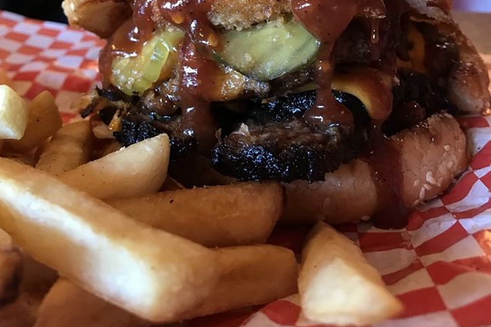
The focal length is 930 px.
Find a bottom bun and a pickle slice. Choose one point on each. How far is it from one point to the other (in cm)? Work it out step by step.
Bottom bun: pixel (358, 176), depth ≈ 28.0 cm
Pickle slice: pixel (268, 49), depth ≈ 27.1 cm
Difference across the image ≈ 4.7 cm
Depth difference = 28.0 - 27.1 = 0.9 cm
Straight-line distance = √(difference across the image² + depth difference²) = √(4.7² + 0.9²) = 4.8 cm
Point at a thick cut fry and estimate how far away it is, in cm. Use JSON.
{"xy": [106, 319], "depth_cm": 21.8}
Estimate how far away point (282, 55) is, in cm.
27.0
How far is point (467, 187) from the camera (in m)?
0.293
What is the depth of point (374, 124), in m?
0.281
